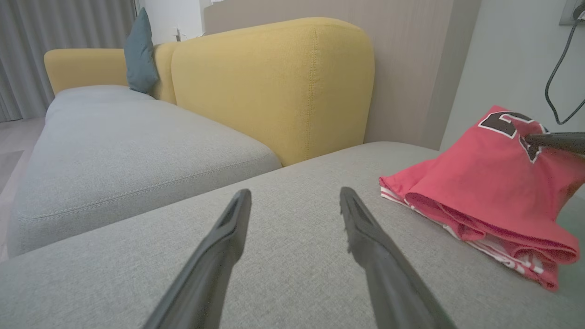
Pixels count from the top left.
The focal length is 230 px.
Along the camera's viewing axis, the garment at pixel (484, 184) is 251 mm out.
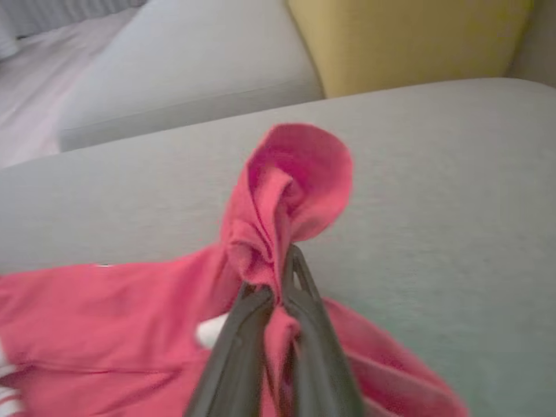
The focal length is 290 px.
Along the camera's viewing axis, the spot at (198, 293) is 191 mm out.
